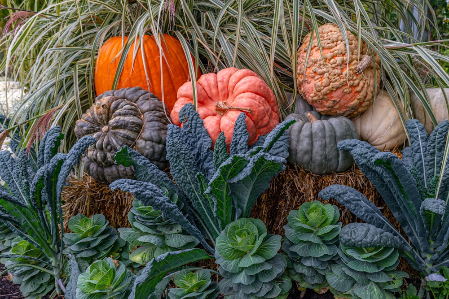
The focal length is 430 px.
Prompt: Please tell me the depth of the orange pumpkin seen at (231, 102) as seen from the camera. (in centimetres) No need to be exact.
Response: Somewhere near 148 centimetres.

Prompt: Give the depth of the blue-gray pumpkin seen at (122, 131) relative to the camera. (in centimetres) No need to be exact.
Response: The blue-gray pumpkin seen at (122, 131) sits about 144 centimetres away.

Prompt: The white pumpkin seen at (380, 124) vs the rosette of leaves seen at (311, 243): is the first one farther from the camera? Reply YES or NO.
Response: YES

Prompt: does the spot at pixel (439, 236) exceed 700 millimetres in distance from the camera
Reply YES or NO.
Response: YES

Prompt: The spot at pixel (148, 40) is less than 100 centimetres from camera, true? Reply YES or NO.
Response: NO

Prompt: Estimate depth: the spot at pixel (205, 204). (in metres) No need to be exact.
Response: Looks like 1.33 metres.

